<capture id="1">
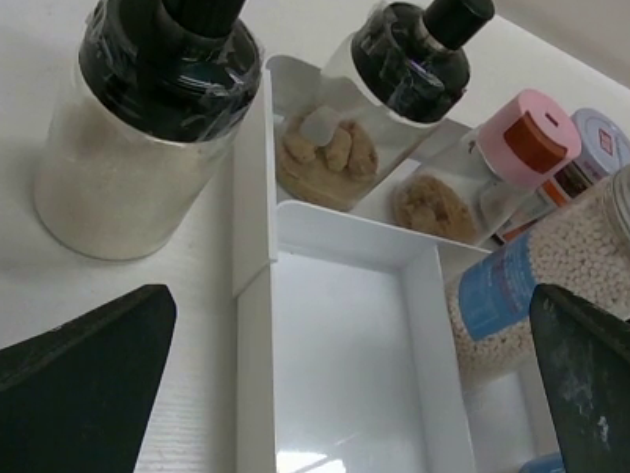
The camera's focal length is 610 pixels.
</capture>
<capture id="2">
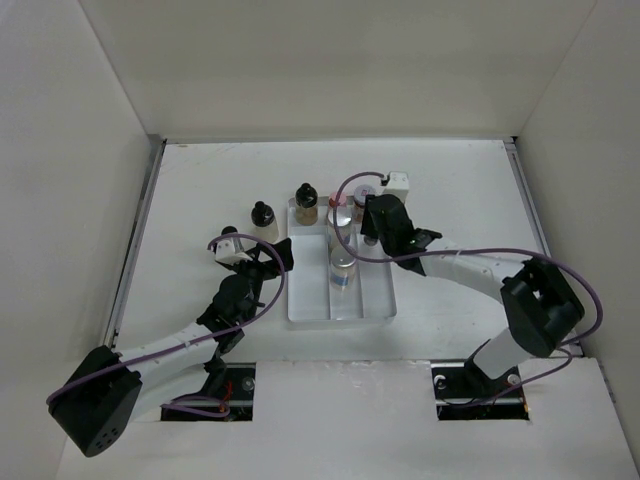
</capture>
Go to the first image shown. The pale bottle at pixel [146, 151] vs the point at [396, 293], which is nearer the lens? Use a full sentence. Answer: Looking at the pale bottle at pixel [146, 151] and the point at [396, 293], what sits nearer the lens is the pale bottle at pixel [146, 151].
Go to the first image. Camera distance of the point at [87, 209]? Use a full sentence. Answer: The point at [87, 209] lies at roughly 0.248 m from the camera.
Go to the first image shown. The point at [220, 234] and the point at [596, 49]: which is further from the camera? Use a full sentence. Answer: Looking at the point at [220, 234] and the point at [596, 49], the one further back is the point at [596, 49].
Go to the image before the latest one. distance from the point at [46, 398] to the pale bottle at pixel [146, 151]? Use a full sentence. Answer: A string stretched from the point at [46, 398] to the pale bottle at pixel [146, 151] would measure 0.131 m.
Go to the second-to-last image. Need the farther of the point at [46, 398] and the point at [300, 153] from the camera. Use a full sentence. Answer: Ranking the point at [46, 398] and the point at [300, 153] by depth, the farther comes out as the point at [300, 153].
